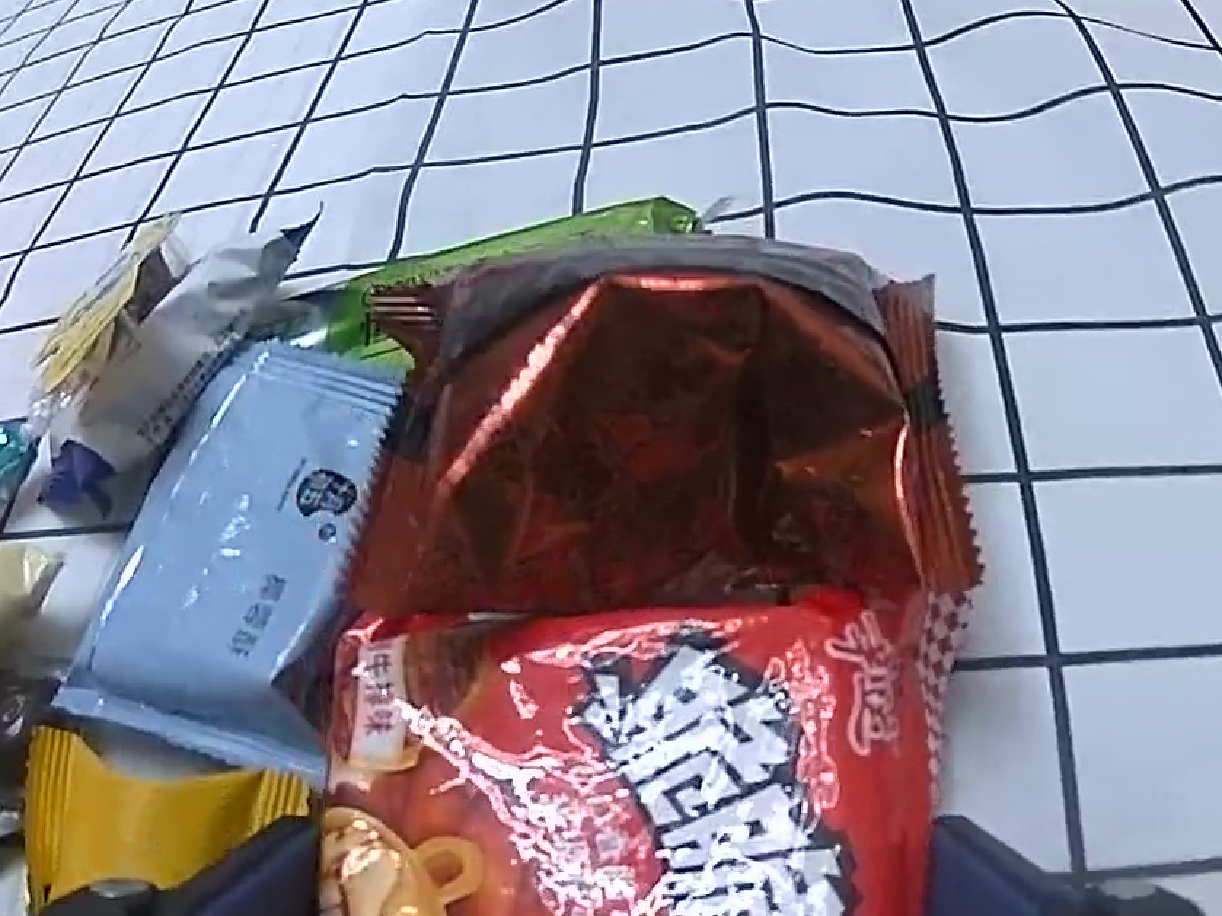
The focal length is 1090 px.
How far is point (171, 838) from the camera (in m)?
0.16
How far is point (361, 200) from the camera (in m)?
0.28
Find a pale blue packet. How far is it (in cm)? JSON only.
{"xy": [242, 539], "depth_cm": 19.0}
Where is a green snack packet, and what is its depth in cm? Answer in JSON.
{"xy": [331, 322], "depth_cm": 22.1}
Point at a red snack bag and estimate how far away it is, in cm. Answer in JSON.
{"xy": [622, 861], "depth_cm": 12.5}
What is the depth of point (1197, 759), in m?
0.16
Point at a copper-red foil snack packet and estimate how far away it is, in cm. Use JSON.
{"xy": [631, 421], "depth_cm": 13.7}
